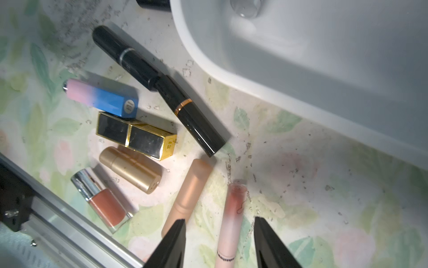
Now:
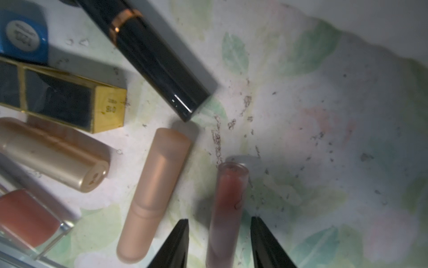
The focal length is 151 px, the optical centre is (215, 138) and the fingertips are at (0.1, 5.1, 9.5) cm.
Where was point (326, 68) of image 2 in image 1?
[297, 129]
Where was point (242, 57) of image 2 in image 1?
[245, 120]
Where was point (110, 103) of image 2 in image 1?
[169, 143]
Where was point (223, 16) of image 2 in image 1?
[235, 98]
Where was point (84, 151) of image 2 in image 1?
[148, 168]
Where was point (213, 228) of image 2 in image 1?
[223, 227]
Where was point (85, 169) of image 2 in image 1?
[150, 180]
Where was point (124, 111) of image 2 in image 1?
[174, 146]
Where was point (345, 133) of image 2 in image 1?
[313, 170]
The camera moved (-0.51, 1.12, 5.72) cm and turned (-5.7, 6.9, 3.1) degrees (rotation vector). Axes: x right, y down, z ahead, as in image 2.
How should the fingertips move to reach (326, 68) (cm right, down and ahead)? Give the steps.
In image 1: (297, 129)
Lens distortion: small
Without the rotation = (297, 129) rotated by (5.7, -6.9, -3.1) degrees = (275, 111)
Shift in x = 275 - 326 = -51 px
Pixels from centre = 275 - 215 = 60 px
Depth = (focal length * move right - pixels from centre * move ahead) / shift = (151 * (-0.51) - 60 * 5.72) / (-51) = (-77.01 - 343.2) / (-51) = -420.21 / (-51) = 8.2 cm
Right of the camera: about 6.1 cm
Down from the camera: about -3.6 cm
Offset = (right, down, depth) - fingertips = (6.1, -3.6, 8.2) - (0.1, 5.1, 9.5) = (6.0, -8.7, -1.3) cm
Is that point where the fingertips would close? no
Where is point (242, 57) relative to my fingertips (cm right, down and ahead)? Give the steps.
In image 1: (245, 120)
Lens distortion: small
Without the rotation = (245, 120) rotated by (5.7, -6.9, -3.1) degrees = (225, 104)
Shift in y = 104 - 57 = 47 px
Pixels from centre = 104 - 138 = -34 px
Depth = (focal length * move down - pixels from centre * move ahead) / shift = (151 * 1.12 - (-34) * 5.72) / 47 = (169.12 - (-194.48)) / 47 = 363.6 / 47 = 7.7 cm
Right of the camera: about 1.4 cm
Down from the camera: about -3.9 cm
Offset = (right, down, depth) - fingertips = (1.4, -3.9, 7.7) - (0.1, 5.1, 9.5) = (1.3, -9.0, -1.8) cm
Is that point where the fingertips would close? no
